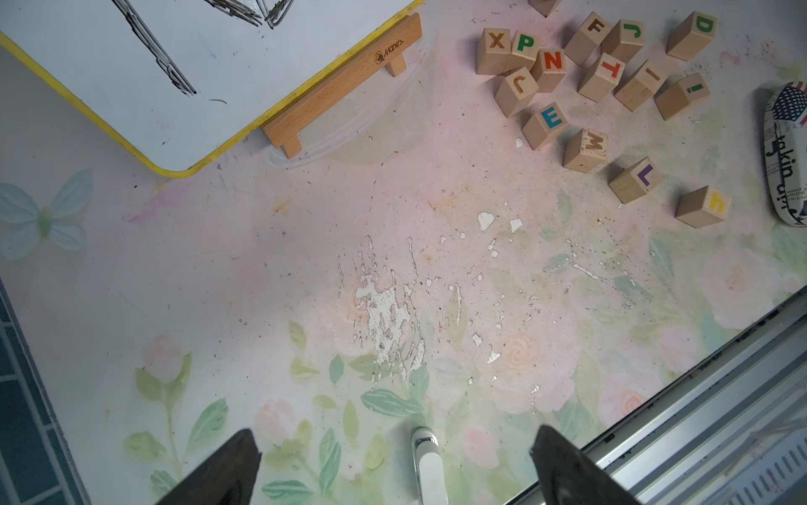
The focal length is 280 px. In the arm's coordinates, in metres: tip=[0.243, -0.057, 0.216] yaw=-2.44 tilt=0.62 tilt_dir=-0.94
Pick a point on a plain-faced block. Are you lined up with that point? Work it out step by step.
Plain-faced block: pixel (586, 148)
Spot straight below the gripper: (385, 353)
Gap right in the image ~ 0.218 m
Gap up in the image ~ 0.203 m
Image right, in the arm's axes = (cos(yaw), sin(yaw)) = (cos(-2.44), sin(-2.44)) = (-0.764, -0.645)
Image up, in the arm's axes = (-sin(yaw), cos(yaw)) = (0.645, -0.764)
Move = gap right * image right + gap up * image up = 0.218 * (-0.764, -0.645) + 0.203 * (0.645, -0.764) = (-0.036, -0.296) m
New position = tip + move = (0.243, -0.057) + (-0.036, -0.296) = (0.207, -0.353) m
Distance to move = sqrt((-0.036)**2 + (-0.296)**2) = 0.298 m
Lined up (within 0.02 m)? 0.298 >= 0.02, so no
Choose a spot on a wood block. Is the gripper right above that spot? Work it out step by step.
Wood block: pixel (704, 205)
Spot straight below the gripper: (385, 353)
Gap right in the image ~ 0.346 m
Gap up in the image ~ 0.146 m
Image right, in the arm's axes = (cos(yaw), sin(yaw)) = (cos(-2.44), sin(-2.44)) = (-0.764, -0.645)
Image up, in the arm's axes = (-sin(yaw), cos(yaw)) = (0.645, -0.764)
Move = gap right * image right + gap up * image up = 0.346 * (-0.764, -0.645) + 0.146 * (0.645, -0.764) = (-0.170, -0.335) m
New position = tip + move = (0.243, -0.057) + (-0.170, -0.335) = (0.073, -0.392) m
Distance to move = sqrt((-0.170)**2 + (-0.335)**2) = 0.376 m
Lined up (within 0.02 m)? 0.376 >= 0.02, so no
